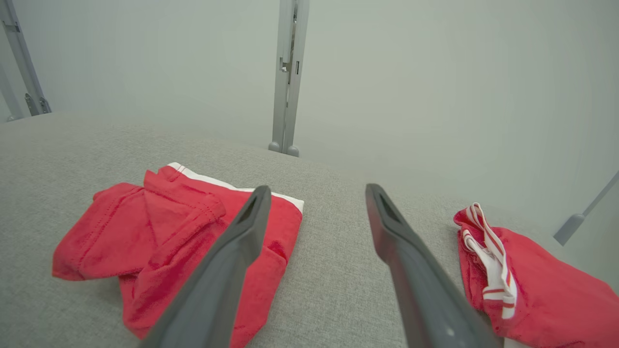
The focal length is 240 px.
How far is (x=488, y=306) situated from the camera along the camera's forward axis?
208 millimetres

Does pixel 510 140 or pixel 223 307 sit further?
pixel 510 140

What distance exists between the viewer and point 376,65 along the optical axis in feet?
2.107

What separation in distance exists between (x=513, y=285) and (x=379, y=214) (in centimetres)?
20.2

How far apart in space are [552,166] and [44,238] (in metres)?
1.063

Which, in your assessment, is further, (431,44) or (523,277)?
(431,44)

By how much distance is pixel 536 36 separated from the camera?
0.538 m

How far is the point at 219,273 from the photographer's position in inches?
2.61

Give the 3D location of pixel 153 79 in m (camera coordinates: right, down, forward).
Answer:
(-0.531, -0.318, 0.802)

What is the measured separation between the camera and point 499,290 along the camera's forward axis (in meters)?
0.215

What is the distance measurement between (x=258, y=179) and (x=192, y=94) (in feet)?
1.984

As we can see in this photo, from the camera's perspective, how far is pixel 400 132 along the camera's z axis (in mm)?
710

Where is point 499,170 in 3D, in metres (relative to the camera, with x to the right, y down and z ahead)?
(0.568, -0.008, 0.701)

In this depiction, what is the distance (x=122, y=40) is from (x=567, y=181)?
1452mm

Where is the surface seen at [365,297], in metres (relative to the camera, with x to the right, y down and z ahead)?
(0.053, 0.117, 0.222)

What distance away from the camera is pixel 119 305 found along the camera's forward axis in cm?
18.6

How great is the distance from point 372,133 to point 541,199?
0.563m

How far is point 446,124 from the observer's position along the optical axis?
0.673 meters

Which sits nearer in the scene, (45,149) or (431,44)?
(45,149)

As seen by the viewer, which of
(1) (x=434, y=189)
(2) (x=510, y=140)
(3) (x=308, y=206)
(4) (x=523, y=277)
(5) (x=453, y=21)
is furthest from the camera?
(1) (x=434, y=189)

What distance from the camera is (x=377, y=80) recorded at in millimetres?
659

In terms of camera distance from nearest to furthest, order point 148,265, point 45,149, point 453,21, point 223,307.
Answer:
point 223,307
point 148,265
point 45,149
point 453,21

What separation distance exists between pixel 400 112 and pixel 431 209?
1.295ft
